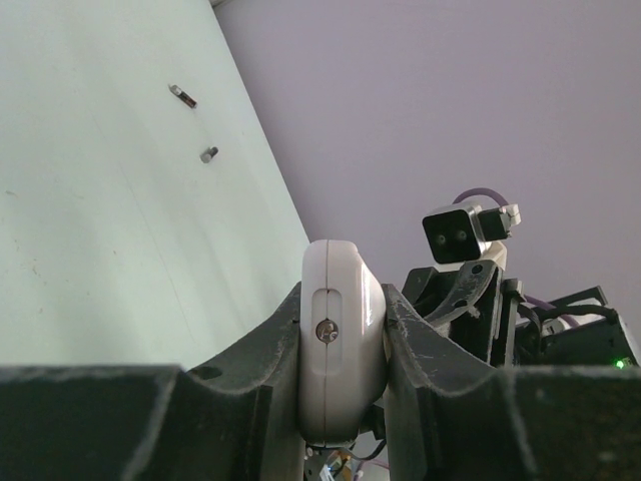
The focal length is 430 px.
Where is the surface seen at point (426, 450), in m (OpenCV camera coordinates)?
(0.014, 0.028, 0.057)

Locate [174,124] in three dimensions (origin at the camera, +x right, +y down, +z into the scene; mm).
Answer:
(-179, -143, 548)

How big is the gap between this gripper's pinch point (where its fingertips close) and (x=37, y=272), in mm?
254

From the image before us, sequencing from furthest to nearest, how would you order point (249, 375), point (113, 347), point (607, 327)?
point (113, 347)
point (607, 327)
point (249, 375)

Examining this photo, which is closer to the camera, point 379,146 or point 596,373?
point 596,373

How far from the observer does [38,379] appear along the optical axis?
3.5cm

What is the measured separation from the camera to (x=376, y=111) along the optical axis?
2.692 ft

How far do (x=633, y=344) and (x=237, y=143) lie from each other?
23.51 inches

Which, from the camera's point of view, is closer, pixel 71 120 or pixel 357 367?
pixel 357 367

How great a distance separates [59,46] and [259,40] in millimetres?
536

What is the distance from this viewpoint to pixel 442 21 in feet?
2.55

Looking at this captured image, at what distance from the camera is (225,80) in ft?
2.52

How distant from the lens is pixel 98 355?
0.32 metres

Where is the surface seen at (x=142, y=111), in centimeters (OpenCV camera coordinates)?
(-19.7, -14.3, 49.4)

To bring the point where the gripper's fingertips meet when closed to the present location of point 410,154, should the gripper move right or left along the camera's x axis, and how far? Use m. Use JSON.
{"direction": "right", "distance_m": 0.160}

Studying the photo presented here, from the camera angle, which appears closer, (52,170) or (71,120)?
(52,170)

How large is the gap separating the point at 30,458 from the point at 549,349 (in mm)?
322

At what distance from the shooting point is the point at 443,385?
68 mm

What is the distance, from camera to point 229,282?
0.52 m

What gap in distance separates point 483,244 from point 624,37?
0.65 metres

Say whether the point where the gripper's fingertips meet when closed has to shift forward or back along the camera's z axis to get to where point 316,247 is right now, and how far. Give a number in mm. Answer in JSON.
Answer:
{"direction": "back", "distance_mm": 37}

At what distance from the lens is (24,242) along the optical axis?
304 mm

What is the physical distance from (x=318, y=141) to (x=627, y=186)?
0.56 meters

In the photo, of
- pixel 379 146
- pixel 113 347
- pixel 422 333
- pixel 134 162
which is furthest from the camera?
pixel 379 146

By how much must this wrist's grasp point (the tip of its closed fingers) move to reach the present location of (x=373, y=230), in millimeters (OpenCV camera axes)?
(93, -38, 684)

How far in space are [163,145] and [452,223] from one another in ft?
1.14

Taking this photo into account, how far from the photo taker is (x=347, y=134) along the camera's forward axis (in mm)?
839
